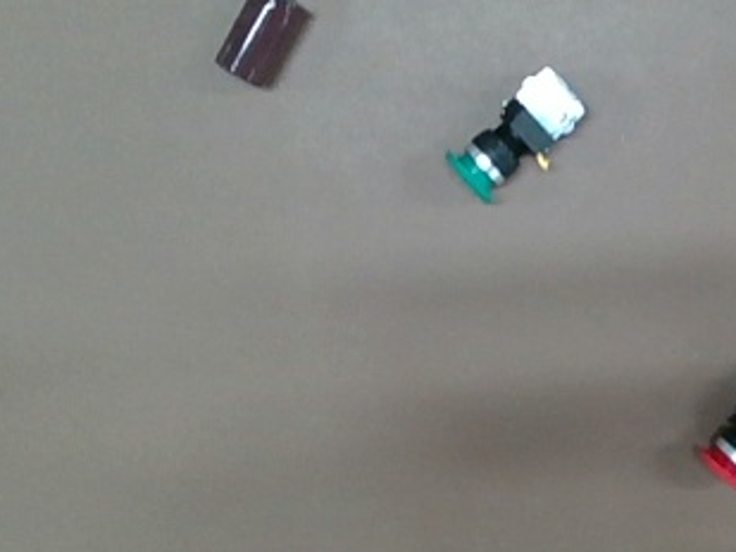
what depth is point (213, 424) at
Answer: 23.1 inches
is point (3, 455) more distant from the lens than point (220, 53)
Answer: Yes
Measure the straight-line distance from point (615, 93) to point (220, 53).
Answer: 8.7 inches
What's the depth of point (136, 151) in this frame?
Answer: 22.3 inches
Point (201, 79) is how far from the camera?
Answer: 21.8 inches
More than 8 inches between the camera and point (615, 93)?
Answer: Yes
